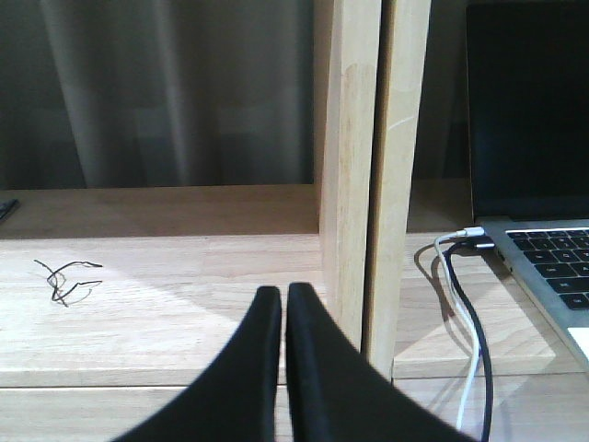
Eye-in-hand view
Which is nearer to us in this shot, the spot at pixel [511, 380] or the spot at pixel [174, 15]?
spot at pixel [511, 380]
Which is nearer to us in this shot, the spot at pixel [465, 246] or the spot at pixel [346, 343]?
spot at pixel [346, 343]
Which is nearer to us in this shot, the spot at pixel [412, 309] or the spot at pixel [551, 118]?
spot at pixel [412, 309]
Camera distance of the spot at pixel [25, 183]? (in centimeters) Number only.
66.1
